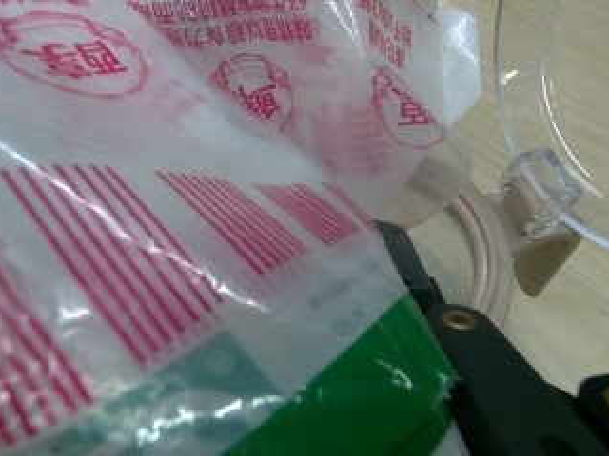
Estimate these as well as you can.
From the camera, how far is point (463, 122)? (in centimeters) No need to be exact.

around 25 centimeters

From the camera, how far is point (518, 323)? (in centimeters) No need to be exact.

around 19 centimeters

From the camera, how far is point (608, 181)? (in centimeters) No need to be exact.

around 21 centimeters

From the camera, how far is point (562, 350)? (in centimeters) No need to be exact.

around 18 centimeters

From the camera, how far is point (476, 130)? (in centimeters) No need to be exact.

around 24 centimeters

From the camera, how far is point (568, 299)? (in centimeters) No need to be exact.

around 19 centimeters

